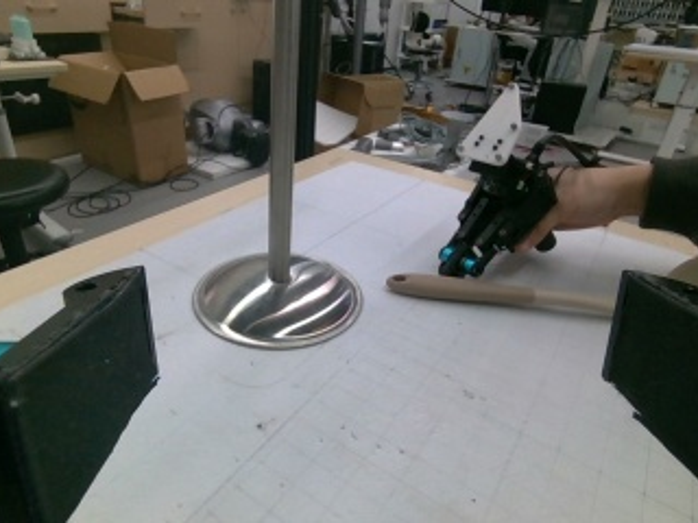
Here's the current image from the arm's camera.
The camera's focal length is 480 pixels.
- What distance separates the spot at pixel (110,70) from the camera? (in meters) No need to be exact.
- 2.01 meters from the camera.
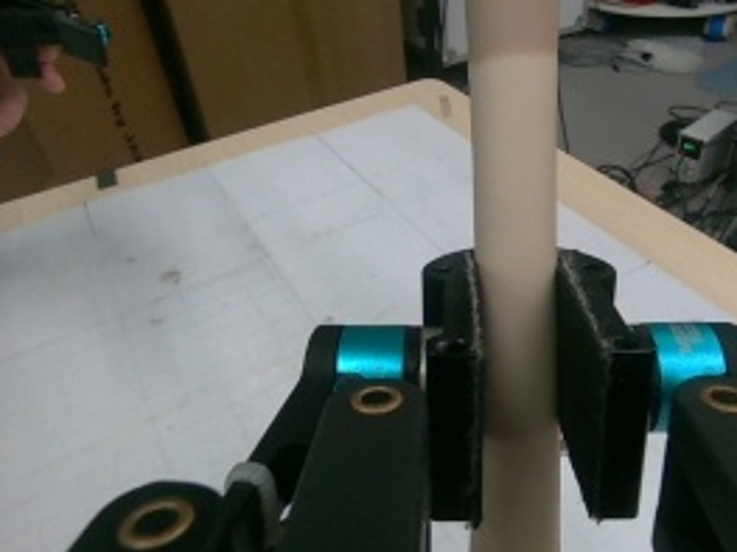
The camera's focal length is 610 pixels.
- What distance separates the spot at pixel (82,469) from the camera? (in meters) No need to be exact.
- 0.40 meters from the camera.
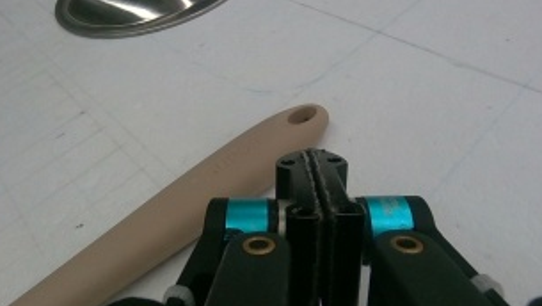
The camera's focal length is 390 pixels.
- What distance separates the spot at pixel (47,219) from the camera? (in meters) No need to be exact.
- 0.15 meters from the camera.
